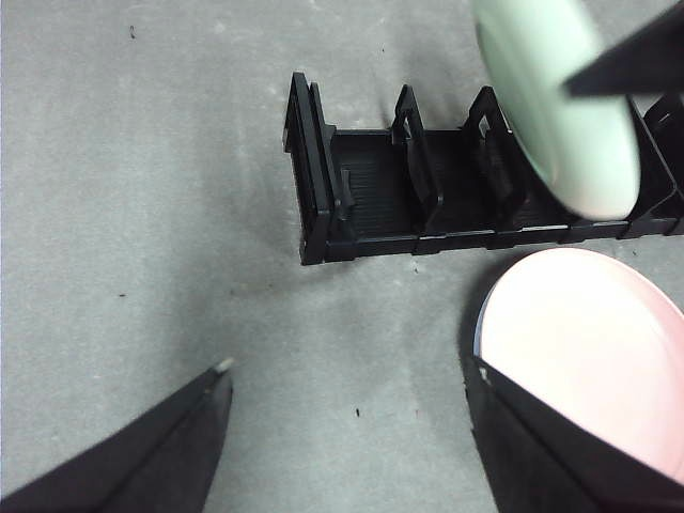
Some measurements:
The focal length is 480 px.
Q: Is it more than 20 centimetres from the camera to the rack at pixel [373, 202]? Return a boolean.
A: true
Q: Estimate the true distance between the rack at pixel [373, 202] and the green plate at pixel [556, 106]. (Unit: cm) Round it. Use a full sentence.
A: The green plate at pixel [556, 106] lies at a distance from the rack at pixel [373, 202] of about 20 centimetres.
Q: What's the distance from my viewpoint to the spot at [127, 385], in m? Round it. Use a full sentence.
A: The distance from the camera to the spot at [127, 385] is 0.31 metres.
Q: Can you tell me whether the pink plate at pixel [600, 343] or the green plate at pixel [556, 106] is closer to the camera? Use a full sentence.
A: Between the pink plate at pixel [600, 343] and the green plate at pixel [556, 106], the one that comes first in depth is the green plate.
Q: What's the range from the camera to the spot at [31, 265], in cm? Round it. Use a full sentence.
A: The depth of the spot at [31, 265] is 33 centimetres.
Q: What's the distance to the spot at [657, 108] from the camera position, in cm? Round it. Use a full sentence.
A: The spot at [657, 108] is at a depth of 46 centimetres.
